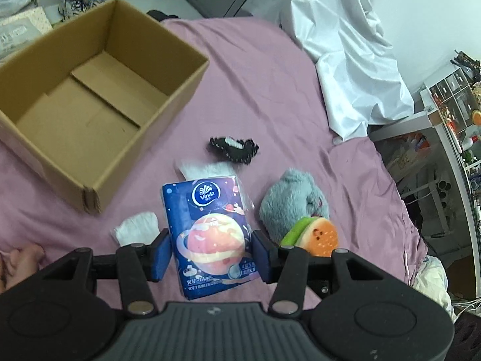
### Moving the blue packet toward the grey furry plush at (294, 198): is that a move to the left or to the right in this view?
right

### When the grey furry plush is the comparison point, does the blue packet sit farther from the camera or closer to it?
closer

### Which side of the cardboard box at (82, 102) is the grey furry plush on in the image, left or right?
right

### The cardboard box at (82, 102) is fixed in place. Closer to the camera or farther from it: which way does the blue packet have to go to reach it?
farther

